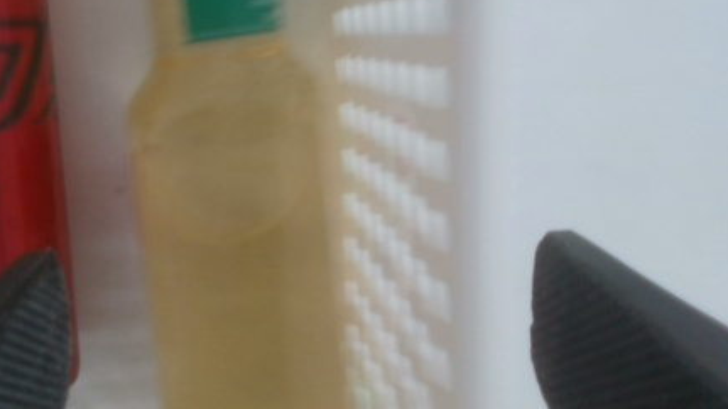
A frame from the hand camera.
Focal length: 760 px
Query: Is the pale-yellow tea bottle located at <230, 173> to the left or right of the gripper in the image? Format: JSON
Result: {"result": "left"}
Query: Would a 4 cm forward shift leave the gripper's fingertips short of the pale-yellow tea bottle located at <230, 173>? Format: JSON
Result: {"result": true}
